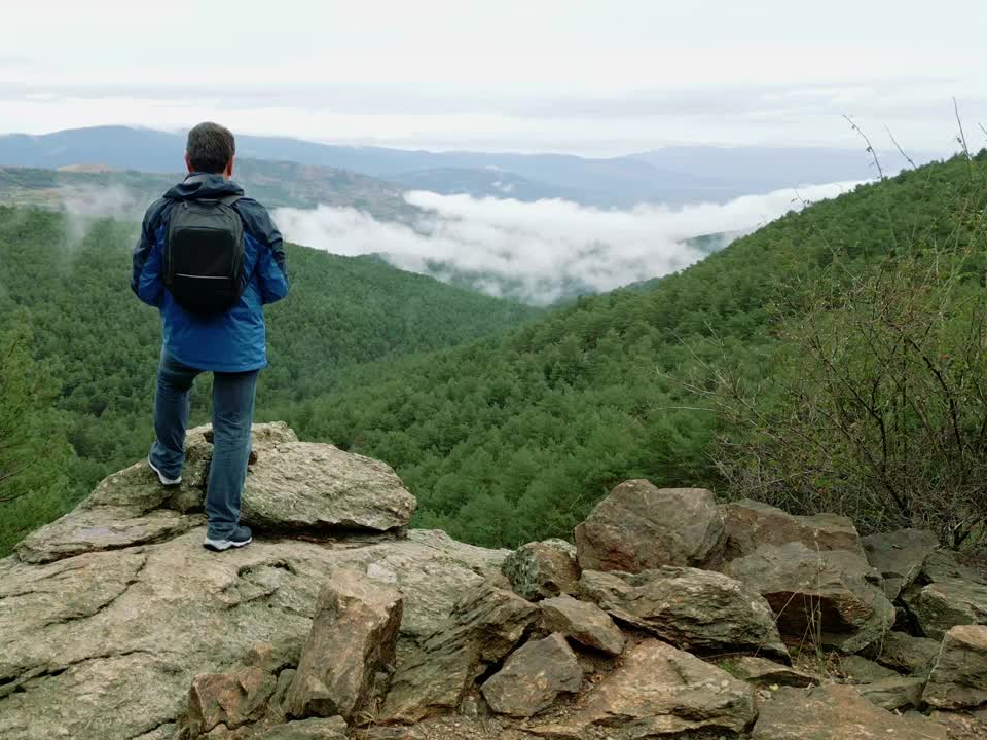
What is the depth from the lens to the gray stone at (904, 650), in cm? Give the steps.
Opposite edges: (880, 646), (935, 659)
Physical size parallel to the image plane ≈ 28.3 cm
Size in pixels = sqrt((935 - 880)^2 + (659 - 646)^2) = 57 px
Focal length ≈ 770 px
Depth = focal length * physical size / size in pixels = 770 * 28.3 / 57 = 382.3 cm
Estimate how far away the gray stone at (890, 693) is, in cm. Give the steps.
Opposite edges: (857, 689), (923, 689)
Physical size parallel to the image plane ≈ 28.7 cm
Size in pixels = 923 - 857 = 66 px
Depth = focal length * physical size / size in pixels = 770 * 28.7 / 66 = 334.8 cm
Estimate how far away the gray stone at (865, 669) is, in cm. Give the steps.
Opposite edges: (841, 656), (895, 677)
Physical size parallel to the image plane ≈ 28.2 cm
Size in pixels = sqrt((895 - 841)^2 + (677 - 656)^2) = 58 px
Depth = focal length * physical size / size in pixels = 770 * 28.2 / 58 = 374.4 cm
